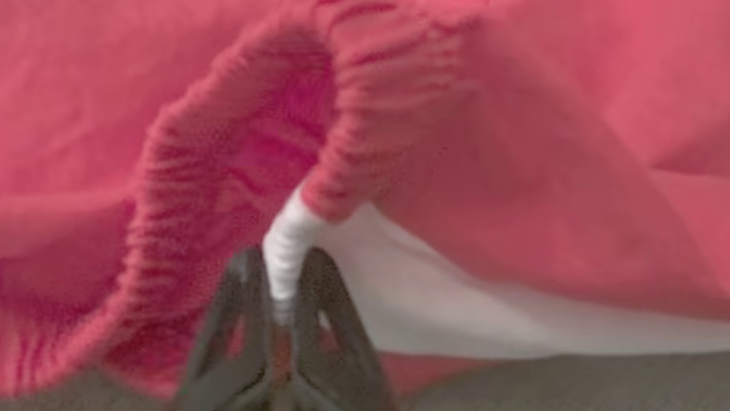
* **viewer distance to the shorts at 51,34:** 12 cm
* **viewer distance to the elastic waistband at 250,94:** 10 cm
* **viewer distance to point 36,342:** 11 cm
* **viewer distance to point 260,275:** 9 cm
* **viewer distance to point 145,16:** 13 cm
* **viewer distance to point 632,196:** 11 cm
